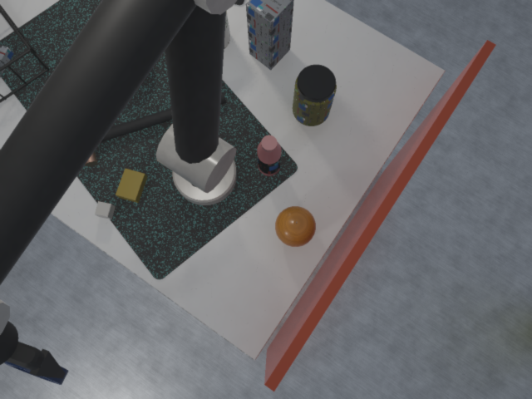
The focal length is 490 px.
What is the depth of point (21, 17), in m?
1.153
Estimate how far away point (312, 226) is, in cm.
96.6
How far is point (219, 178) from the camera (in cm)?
93.5
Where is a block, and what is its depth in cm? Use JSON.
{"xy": [105, 210], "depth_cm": 101.0}
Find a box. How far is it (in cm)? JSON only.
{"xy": [131, 185], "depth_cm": 102.5}
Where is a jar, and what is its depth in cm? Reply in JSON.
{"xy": [313, 95], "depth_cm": 95.5}
